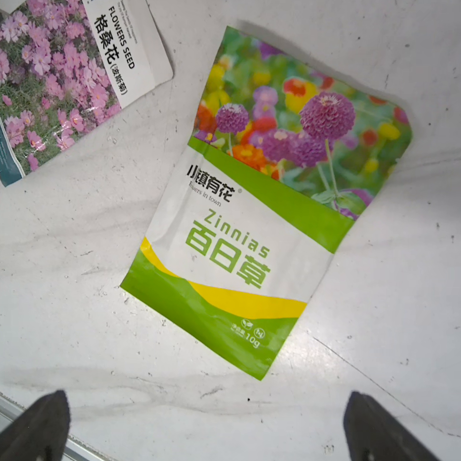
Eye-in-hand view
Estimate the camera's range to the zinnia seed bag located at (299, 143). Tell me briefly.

Close to 19.2 cm.

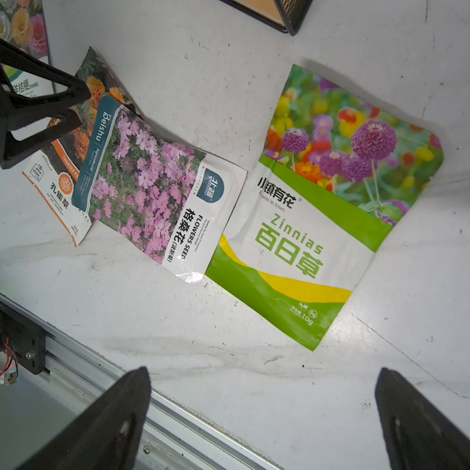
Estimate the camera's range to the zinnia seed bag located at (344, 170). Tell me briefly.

Close to 19.1 cm.

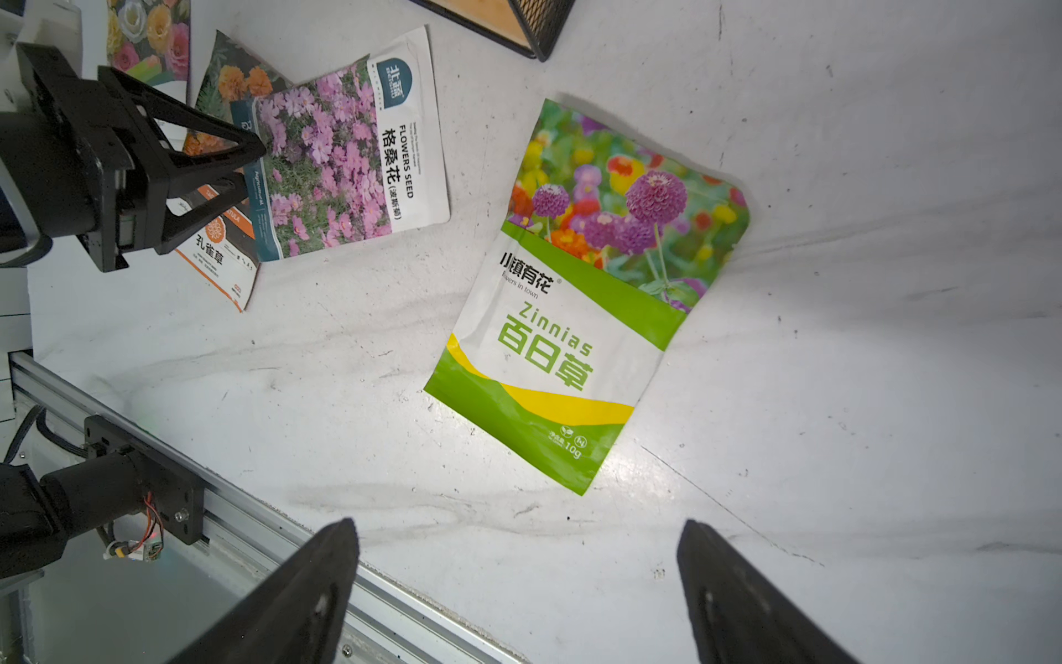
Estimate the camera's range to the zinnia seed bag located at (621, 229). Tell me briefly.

Close to 19.6 cm.

